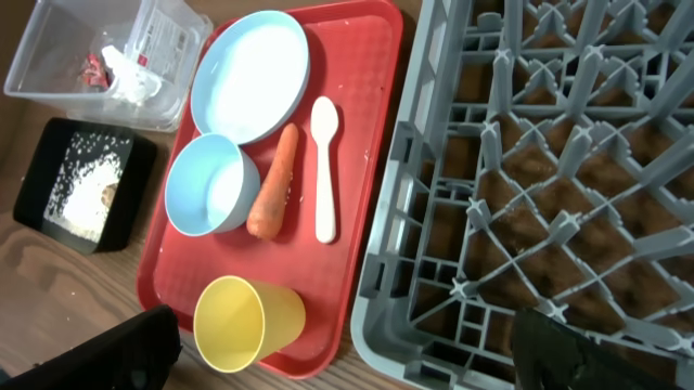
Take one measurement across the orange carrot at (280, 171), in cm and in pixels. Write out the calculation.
True size: about 13.0 cm
Edges: (259, 237), (296, 126)
Size in the image = sqrt((296 - 259)^2 + (237 - 126)^2) = 117 px
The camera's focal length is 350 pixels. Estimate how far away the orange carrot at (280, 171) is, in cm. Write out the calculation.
Distance = focal length * true size / size in the image = 350 * 13.0 / 117 = 38.9 cm
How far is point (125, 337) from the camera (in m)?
0.073
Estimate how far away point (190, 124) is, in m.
0.487
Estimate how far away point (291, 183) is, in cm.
39.6
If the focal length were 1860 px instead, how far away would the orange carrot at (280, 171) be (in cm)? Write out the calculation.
Distance = focal length * true size / size in the image = 1860 * 13.0 / 117 = 206.7 cm
